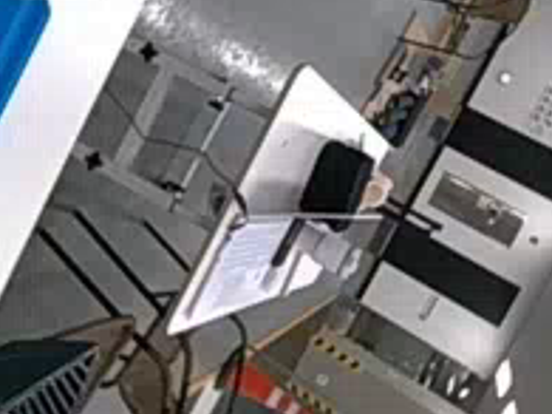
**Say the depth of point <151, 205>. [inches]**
98.5 in

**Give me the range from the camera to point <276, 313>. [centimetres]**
616.8 cm

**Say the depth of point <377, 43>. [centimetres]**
414.4 cm

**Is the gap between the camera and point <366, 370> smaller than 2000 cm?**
yes

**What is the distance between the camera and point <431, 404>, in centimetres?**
801.5 cm

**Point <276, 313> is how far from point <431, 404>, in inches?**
123.6 in

